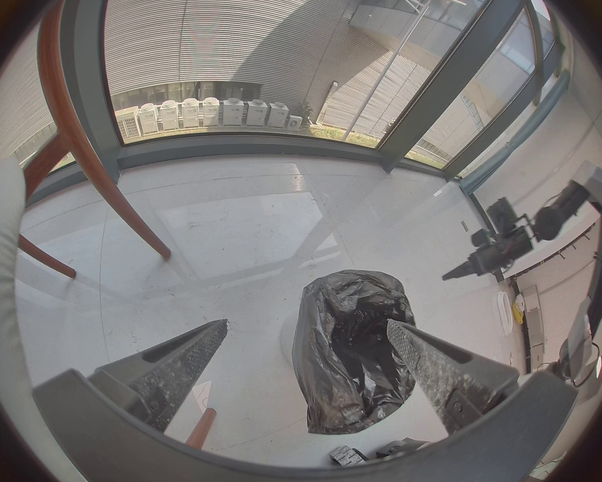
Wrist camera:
the spot at pixel (255, 144) camera depth	24.8 inches
camera depth of the spot at pixel (258, 227)	21.0 inches
the spot at pixel (412, 250) distance from lens	30.0 inches
